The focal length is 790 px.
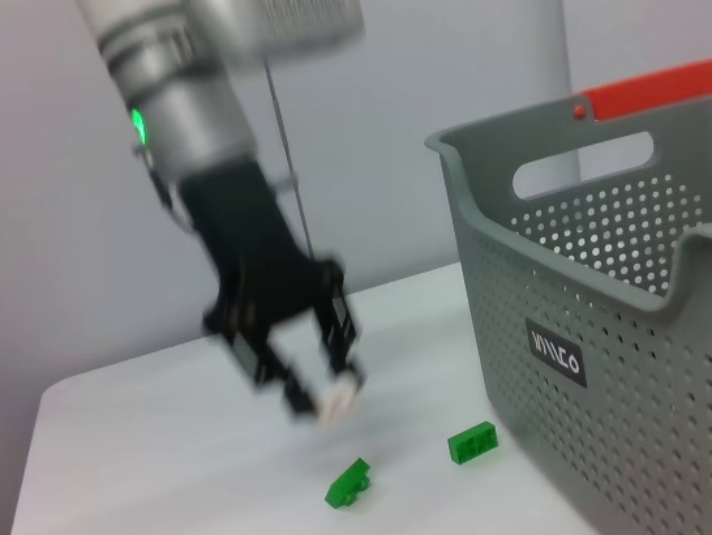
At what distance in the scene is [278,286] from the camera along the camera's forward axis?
46.9 cm

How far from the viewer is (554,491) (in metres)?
0.469

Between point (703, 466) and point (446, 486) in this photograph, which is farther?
point (446, 486)

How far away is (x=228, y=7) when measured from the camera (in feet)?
1.331

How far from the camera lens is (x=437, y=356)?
66.6cm

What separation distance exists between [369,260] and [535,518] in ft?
1.486

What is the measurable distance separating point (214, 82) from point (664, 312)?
27.9cm

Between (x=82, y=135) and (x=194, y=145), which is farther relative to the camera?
(x=82, y=135)

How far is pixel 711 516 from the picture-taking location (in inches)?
12.40

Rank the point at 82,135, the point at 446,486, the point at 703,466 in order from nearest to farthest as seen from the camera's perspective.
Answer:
the point at 703,466, the point at 446,486, the point at 82,135

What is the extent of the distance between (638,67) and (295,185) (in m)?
0.382

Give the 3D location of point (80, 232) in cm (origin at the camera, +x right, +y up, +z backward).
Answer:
(-27.4, 3.4, -79.1)

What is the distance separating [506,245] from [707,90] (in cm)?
26.2

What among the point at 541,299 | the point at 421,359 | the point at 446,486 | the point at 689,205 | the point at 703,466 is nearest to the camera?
the point at 703,466

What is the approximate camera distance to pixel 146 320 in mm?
832

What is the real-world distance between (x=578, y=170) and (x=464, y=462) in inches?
19.35

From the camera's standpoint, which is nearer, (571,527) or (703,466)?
(703,466)

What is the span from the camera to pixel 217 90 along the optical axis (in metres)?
0.455

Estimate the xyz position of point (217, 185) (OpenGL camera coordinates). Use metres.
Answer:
(-0.079, 0.046, -0.450)

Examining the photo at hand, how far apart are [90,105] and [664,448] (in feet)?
2.025

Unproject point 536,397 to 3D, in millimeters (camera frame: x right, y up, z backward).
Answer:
(103, -74, -451)

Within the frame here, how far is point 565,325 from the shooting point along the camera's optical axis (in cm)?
38.5

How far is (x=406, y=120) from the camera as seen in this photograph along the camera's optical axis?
2.738 feet
